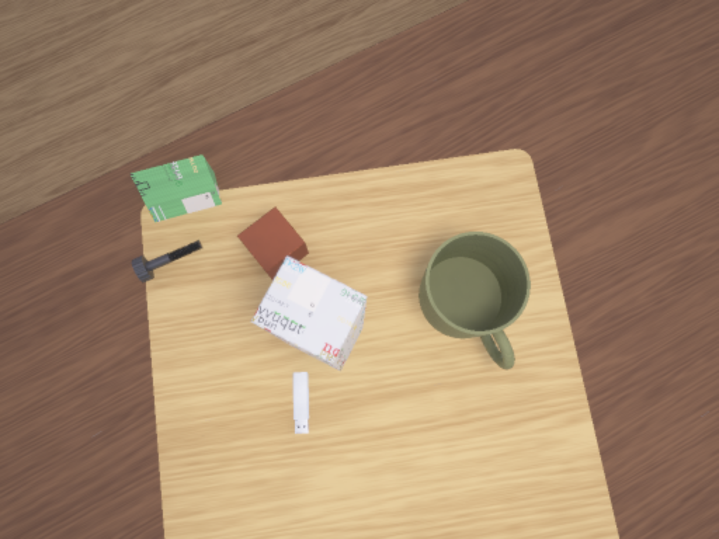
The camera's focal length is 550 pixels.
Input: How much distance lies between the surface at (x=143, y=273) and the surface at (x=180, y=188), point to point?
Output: 8.6 cm
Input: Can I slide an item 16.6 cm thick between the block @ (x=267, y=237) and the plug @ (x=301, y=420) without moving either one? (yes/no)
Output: no
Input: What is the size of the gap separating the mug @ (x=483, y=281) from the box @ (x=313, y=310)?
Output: 5.6 cm
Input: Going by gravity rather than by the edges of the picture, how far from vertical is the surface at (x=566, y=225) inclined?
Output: 90 degrees
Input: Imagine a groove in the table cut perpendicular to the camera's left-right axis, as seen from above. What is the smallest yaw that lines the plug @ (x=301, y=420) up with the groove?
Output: 5 degrees
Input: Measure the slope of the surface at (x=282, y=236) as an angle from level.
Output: 0 degrees
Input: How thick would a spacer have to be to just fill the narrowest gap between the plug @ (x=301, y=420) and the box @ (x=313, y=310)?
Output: 1.4 cm
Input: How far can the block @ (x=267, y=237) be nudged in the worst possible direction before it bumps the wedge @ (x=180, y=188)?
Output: 5.0 cm
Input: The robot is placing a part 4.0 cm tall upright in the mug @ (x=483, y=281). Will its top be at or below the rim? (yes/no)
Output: yes
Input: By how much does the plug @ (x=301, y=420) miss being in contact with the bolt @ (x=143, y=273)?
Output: 14.5 cm
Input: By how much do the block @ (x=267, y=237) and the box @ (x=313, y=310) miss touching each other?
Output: 3.9 cm
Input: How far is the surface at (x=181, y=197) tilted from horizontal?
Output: 52 degrees
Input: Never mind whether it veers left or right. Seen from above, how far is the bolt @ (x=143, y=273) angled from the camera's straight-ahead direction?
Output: 63 degrees
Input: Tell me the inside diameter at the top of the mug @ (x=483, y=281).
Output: 8.1 cm
